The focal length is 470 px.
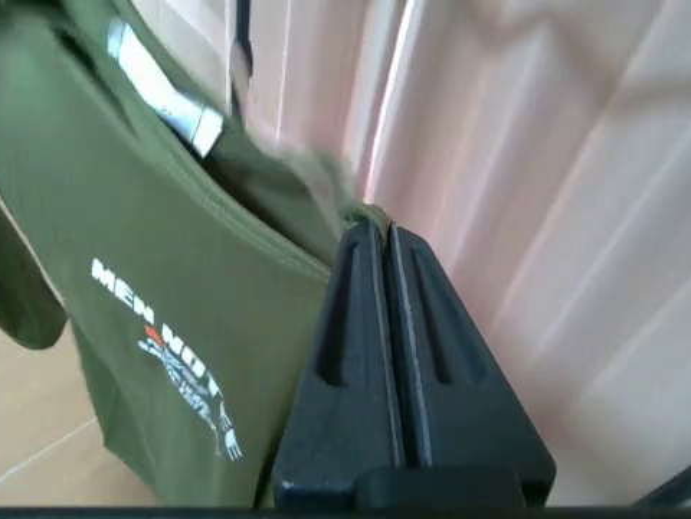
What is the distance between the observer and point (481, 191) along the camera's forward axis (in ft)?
2.370

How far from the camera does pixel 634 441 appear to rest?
2.478 ft

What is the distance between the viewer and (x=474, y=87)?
63.1 cm

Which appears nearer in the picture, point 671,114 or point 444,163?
point 671,114

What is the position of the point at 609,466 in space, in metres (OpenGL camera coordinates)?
(0.463, -0.362, -0.811)

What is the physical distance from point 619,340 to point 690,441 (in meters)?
0.193

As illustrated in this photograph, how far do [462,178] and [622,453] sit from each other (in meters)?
0.539

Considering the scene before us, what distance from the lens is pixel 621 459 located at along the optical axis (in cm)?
78.9

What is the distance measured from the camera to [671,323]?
0.626 m

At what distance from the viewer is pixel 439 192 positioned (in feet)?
2.511

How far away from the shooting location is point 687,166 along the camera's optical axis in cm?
52.6

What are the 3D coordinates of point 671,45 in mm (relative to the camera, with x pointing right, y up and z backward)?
(336, 220, -477)

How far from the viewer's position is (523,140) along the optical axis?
2.097 ft

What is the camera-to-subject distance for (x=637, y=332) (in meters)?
0.661

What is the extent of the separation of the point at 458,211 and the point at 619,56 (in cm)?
31.6

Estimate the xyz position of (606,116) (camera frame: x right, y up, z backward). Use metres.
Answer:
(0.310, 0.170, -0.552)

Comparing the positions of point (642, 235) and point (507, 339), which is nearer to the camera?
point (642, 235)

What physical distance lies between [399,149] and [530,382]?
1.539 feet

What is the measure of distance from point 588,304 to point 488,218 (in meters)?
0.193

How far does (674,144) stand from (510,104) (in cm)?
19.9
